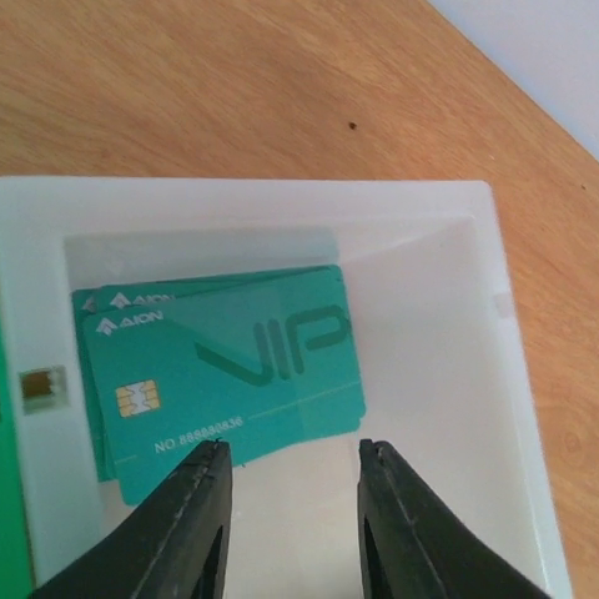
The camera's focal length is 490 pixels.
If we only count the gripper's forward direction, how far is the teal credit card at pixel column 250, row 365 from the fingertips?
approximately 6.1 centimetres
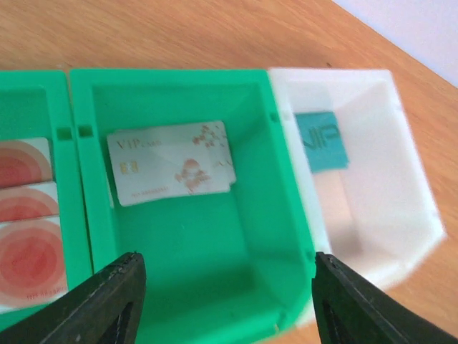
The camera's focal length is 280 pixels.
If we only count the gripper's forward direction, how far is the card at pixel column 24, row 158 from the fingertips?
approximately 9.7 centimetres
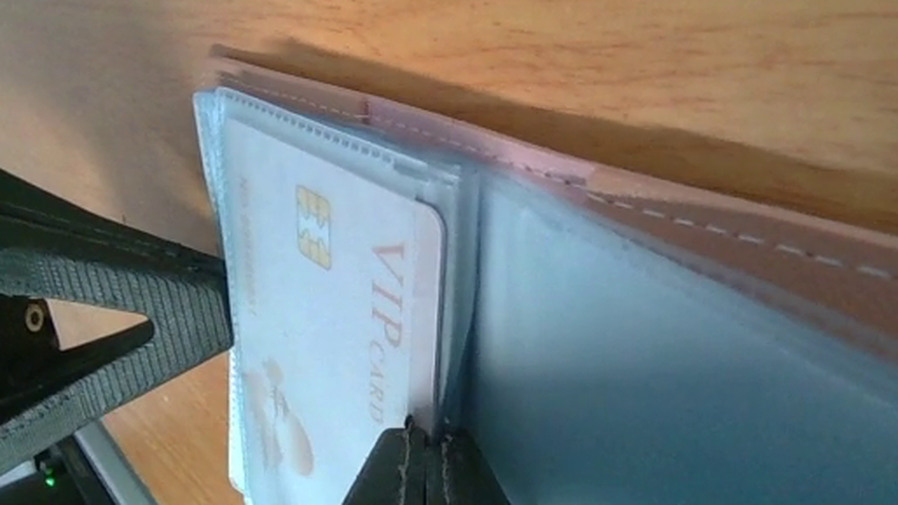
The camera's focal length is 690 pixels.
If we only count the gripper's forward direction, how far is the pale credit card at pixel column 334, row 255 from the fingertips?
approximately 1.6 centimetres
